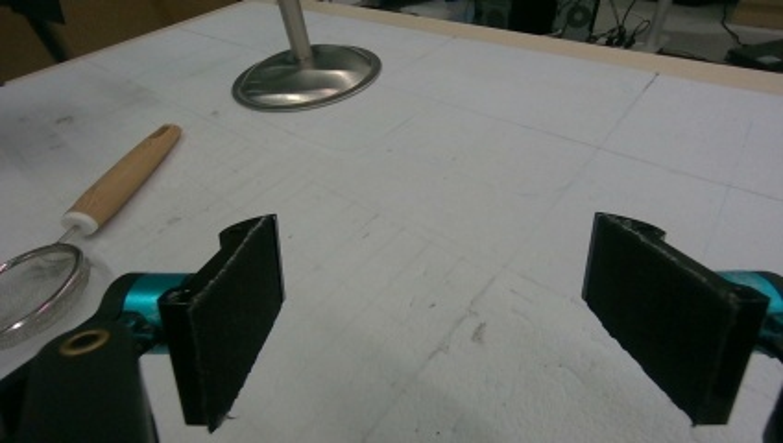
[INFO] true width of the handle at pixel x=108, y=196: 2.2 cm
